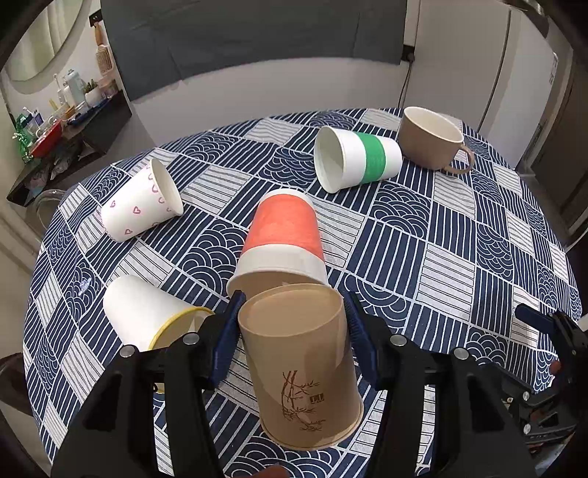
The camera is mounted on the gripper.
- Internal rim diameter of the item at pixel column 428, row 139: 8.8 centimetres
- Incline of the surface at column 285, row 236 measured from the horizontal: 18 deg
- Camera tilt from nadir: 33 deg
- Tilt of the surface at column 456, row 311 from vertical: 90 deg
